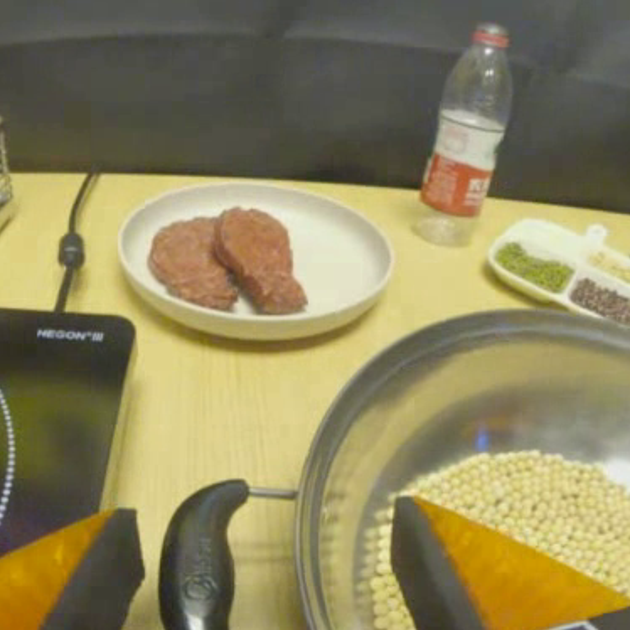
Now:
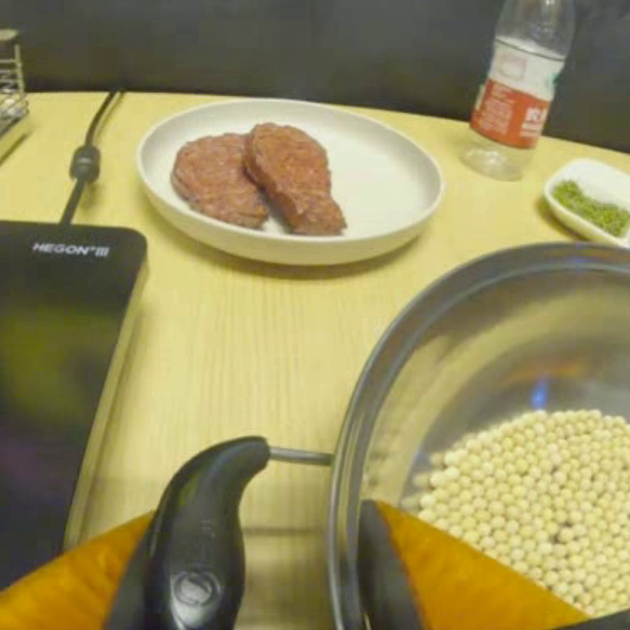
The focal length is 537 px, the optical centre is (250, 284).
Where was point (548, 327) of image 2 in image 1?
[484, 385]
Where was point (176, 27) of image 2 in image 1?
[145, 110]
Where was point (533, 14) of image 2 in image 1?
[474, 87]
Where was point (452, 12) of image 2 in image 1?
[401, 85]
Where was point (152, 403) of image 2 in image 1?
[146, 464]
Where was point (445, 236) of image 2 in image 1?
[396, 307]
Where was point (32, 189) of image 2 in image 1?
[22, 272]
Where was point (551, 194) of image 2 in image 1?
[495, 258]
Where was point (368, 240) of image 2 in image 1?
[326, 315]
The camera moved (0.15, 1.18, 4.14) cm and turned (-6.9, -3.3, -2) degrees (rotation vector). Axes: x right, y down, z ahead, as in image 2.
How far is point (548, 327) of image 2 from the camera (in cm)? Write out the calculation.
In image 1: (484, 385)
Lens distortion: too large to triangulate
Depth ≈ 21.7 cm
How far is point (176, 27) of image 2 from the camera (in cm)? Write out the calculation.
In image 1: (145, 110)
Lens distortion: too large to triangulate
Depth ≈ 48.2 cm
